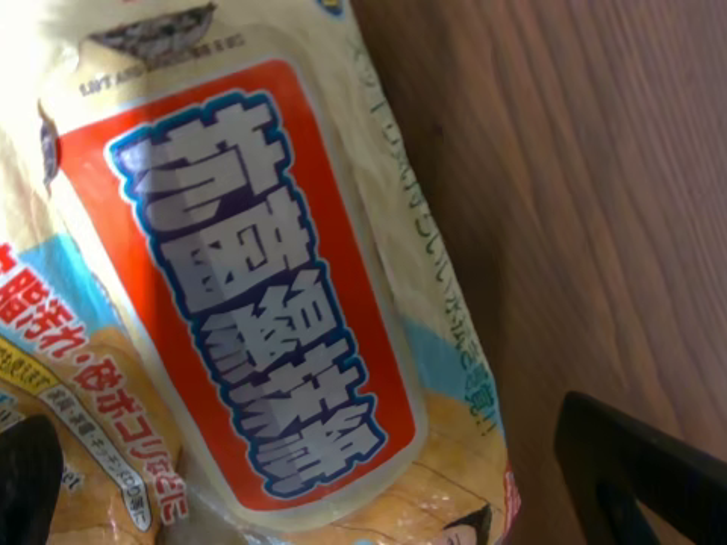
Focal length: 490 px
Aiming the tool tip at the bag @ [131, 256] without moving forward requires 2.5 centimeters to the left and 4.2 centimeters up.
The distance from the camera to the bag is 7.6 centimeters.
